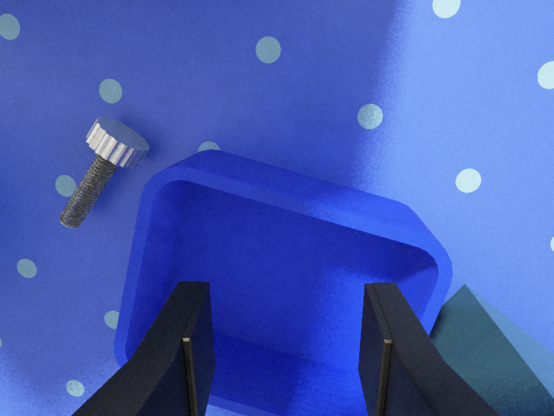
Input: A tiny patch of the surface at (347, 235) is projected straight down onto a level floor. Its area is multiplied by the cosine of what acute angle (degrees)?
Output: 0 deg
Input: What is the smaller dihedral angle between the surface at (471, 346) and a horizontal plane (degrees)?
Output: 90 deg
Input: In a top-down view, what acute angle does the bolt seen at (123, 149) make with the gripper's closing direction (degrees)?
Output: 53 deg
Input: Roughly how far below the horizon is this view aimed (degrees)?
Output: 74 deg
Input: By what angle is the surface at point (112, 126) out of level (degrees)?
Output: 90 deg
